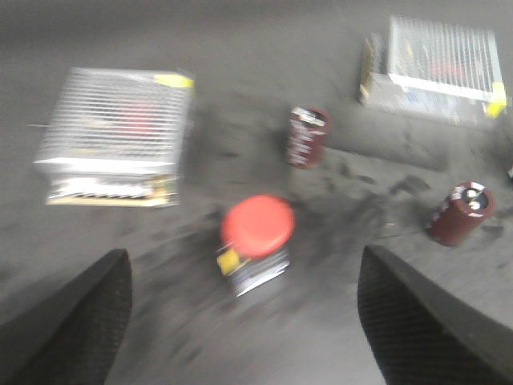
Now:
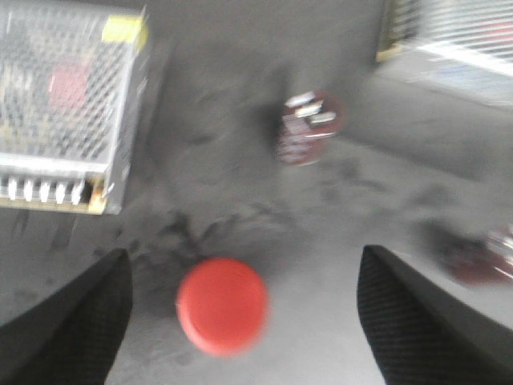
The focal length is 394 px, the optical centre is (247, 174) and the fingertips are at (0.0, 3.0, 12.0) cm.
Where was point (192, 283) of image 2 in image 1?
[239, 210]
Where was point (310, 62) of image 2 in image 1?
[307, 100]
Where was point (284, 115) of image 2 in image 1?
[289, 119]
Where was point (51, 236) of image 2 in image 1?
[127, 224]
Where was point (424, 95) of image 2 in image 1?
[396, 118]
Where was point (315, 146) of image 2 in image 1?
[314, 149]
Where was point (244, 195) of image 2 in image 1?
[265, 189]
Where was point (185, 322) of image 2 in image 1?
[238, 231]
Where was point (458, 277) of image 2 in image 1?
[436, 236]
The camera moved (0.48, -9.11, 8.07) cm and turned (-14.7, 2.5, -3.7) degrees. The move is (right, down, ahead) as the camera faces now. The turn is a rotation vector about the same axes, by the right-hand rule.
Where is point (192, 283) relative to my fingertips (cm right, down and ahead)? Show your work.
Same point in image 1: (239, 210)
Lens distortion: small
With the camera's turn undone = (239, 210) rotated by (14.7, -2.5, 3.7) degrees = (222, 107)
Parallax in y = 107 - 283 = -176 px
Pixels from centre = 107 - 174 = -67 px
Depth = (focal length · move down - pixels from centre · move ahead) / parallax = (394 · (-9.11) - (-67) · 8.07) / (-176) = (-3589.34 - (-540.69)) / (-176) = -3048.65 / (-176) = 17.3 cm
Right of the camera = (x - centre x) · depth / focal length = (192 - 247) · 17.3 / 394 = -2.4 cm
Down from the camera = (y - centre y) · depth / focal length = (283 - 174) · 17.3 / 394 = 4.8 cm
From the fingertips = (right, down, depth) - fingertips = (-2.4, 4.8, 17.3) - (0.0, 3.0, 12.0) = (-2.4, 1.8, 5.3) cm
Between the fingers? no
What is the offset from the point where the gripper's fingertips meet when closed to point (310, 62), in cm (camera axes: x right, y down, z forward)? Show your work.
Same point in image 1: (307, 100)
Lens distortion: small
With the camera's turn undone = (307, 100) rotated by (14.7, -2.5, 3.7) degrees = (302, -8)
Parallax in y = -8 - 62 = -70 px
Pixels from centre = -8 - 174 = -182 px
Depth = (focal length · move down - pixels from centre · move ahead) / parallax = (394 · (-9.11) - (-182) · 8.07) / (-70) = (-3589.34 - (-1468.74)) / (-70) = -2120.6 / (-70) = 30.3 cm
Right of the camera = (x - centre x) · depth / focal length = (310 - 247) · 30.3 / 394 = 4.8 cm
Down from the camera = (y - centre y) · depth / focal length = (62 - 174) · 30.3 / 394 = -8.6 cm
From the fingertips = (right, down, depth) - fingertips = (4.8, -8.6, 30.3) - (0.0, 3.0, 12.0) = (4.8, -11.6, 18.3) cm
Between the fingers? no
